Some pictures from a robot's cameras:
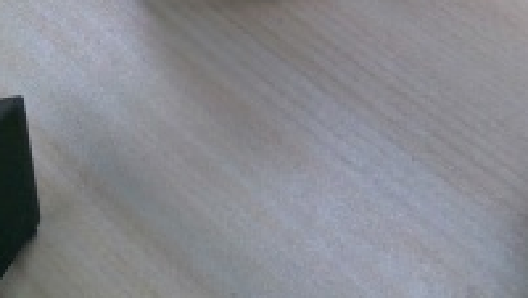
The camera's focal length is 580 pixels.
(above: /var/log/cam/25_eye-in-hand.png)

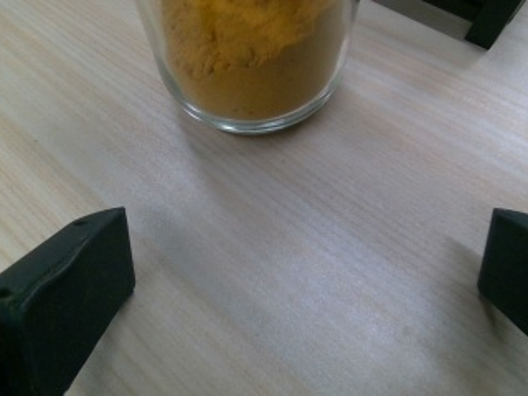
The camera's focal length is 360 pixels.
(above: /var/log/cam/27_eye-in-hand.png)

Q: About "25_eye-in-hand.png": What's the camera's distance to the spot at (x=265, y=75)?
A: 10.6 cm
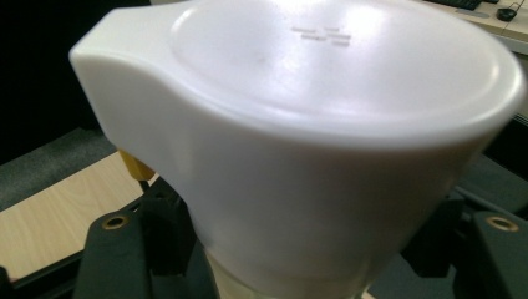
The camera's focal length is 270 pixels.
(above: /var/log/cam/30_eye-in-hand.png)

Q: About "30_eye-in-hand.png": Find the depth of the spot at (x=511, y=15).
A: 110.3 cm
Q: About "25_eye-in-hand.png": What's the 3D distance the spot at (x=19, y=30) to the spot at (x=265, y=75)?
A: 4.9 cm
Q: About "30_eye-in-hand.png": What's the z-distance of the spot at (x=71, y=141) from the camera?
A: 137.0 cm
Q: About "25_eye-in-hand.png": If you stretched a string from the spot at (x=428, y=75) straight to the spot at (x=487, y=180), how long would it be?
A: 2.1 cm
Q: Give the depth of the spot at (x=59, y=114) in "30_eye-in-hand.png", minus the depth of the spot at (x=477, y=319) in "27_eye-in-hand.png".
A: 114.1 cm
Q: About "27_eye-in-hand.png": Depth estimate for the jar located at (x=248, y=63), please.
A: 8.5 cm
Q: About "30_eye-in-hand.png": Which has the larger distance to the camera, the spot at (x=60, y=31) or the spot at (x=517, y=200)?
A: The spot at (x=60, y=31)
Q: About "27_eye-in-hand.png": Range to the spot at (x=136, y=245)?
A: 10.0 cm
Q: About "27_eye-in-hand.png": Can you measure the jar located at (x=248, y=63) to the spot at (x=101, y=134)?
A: 6.0 cm
